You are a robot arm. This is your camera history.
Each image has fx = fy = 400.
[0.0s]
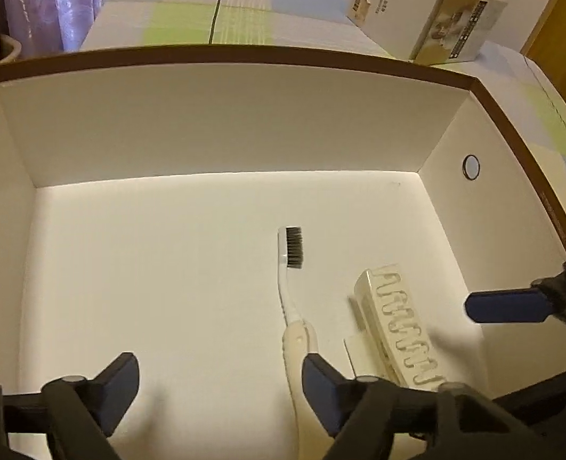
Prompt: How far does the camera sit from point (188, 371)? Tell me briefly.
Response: It's about 22.4 cm away.

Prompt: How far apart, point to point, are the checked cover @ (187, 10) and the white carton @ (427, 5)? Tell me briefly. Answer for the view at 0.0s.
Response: Roughly 30.0 cm in a straight line.

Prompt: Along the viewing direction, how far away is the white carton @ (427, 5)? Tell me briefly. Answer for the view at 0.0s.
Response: It's roughly 40.8 cm from the lens.

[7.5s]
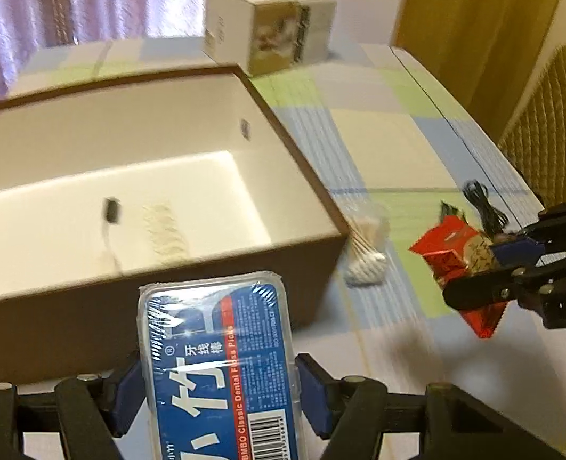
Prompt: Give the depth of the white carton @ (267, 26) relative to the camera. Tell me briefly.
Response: It's 55.8 cm away.

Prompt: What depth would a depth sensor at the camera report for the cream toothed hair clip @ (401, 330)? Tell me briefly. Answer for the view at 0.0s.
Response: I'd say 22.5 cm.

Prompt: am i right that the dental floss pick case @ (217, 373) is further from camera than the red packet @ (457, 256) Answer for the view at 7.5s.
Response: No.

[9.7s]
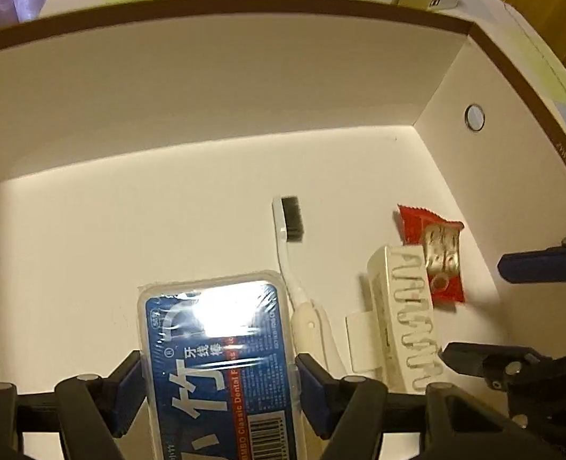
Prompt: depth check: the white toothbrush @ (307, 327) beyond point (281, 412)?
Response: Yes.

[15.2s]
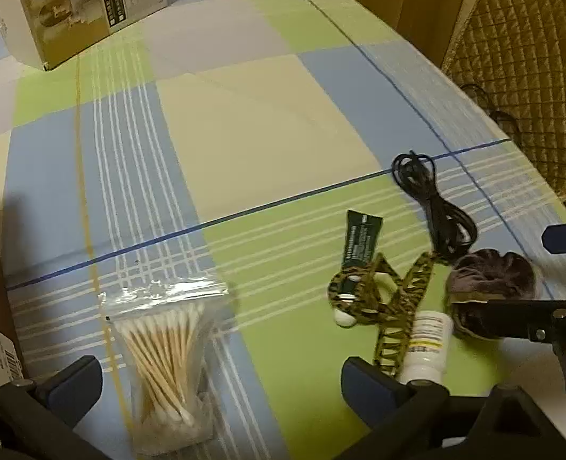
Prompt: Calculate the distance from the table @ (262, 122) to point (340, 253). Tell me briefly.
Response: 13.4 cm

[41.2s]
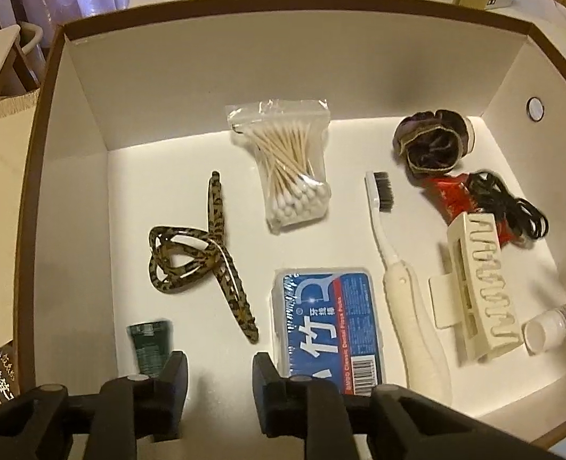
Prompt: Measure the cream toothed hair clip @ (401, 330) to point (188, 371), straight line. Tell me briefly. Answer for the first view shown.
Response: Roughly 13.0 cm in a straight line.

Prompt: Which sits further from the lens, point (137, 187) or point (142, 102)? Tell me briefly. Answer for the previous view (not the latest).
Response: That's point (142, 102).

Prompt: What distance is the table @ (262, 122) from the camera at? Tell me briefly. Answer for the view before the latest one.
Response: Around 32.3 cm.

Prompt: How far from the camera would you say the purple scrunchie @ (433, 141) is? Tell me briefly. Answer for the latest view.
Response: Maybe 27.0 cm.

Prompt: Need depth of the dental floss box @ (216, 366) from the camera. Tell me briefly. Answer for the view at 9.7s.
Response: The depth is 12.9 cm.

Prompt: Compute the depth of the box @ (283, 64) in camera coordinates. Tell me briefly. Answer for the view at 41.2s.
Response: 24.8 cm from the camera.

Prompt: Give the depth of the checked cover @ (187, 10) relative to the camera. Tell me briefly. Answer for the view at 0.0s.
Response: Looks like 45.0 cm.

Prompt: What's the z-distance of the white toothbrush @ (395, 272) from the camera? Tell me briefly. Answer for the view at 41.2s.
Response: 24.5 cm or so.

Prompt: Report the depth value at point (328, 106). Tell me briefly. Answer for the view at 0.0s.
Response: Depth: 27.2 cm.

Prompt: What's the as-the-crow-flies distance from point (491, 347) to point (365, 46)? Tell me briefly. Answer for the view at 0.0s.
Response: The distance is about 39.7 cm.

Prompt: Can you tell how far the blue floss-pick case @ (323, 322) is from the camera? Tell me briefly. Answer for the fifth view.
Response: Approximately 20.3 cm.

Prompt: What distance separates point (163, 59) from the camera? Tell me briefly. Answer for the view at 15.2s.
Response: It's roughly 37.1 cm from the lens.

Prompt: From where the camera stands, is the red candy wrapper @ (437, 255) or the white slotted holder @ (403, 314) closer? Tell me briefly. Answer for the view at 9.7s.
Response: The white slotted holder is closest.

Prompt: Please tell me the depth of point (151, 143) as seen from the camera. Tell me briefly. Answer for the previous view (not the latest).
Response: 30.2 cm.

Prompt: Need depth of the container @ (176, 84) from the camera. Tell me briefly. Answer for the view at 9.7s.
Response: About 21.5 cm from the camera.

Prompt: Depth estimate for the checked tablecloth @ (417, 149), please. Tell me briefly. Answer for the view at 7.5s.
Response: I'd say 55.4 cm.

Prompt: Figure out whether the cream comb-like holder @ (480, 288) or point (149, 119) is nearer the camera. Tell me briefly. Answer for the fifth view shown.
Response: The cream comb-like holder @ (480, 288), I think.

